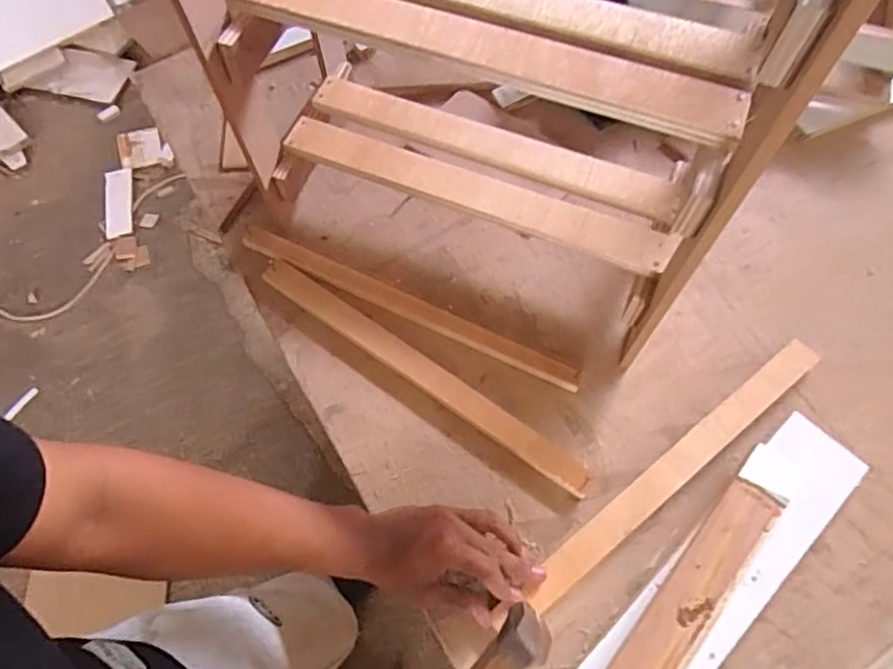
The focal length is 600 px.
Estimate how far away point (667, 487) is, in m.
0.578
